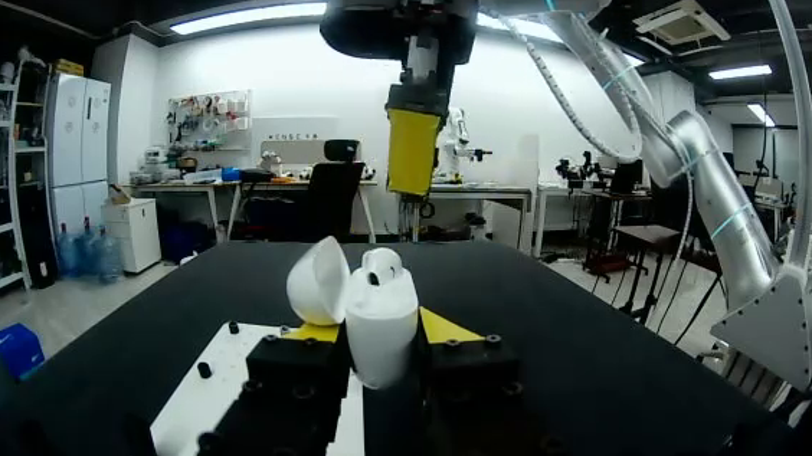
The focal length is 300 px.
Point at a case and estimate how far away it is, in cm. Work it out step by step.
Location: (380, 327)
Endpoints: (344, 318), (418, 318)
Apparent size = 418 - 344 = 74 px
Physical size ≈ 2.7 cm
Depth = focal length · physical size / apparent size = 300 · 2.7 / 74 = 10.9 cm
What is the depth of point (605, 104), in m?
3.172
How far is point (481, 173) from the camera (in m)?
3.096
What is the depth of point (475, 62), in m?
3.058
